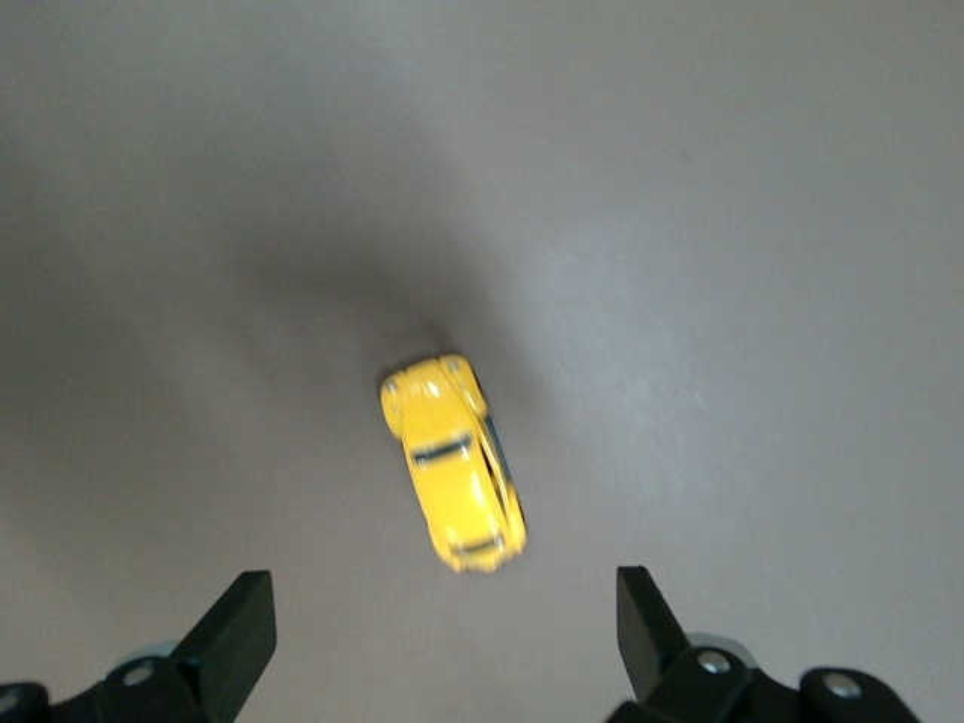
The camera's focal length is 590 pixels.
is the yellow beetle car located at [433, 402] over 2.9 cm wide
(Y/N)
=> Y
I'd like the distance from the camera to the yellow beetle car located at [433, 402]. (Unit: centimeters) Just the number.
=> 24.8
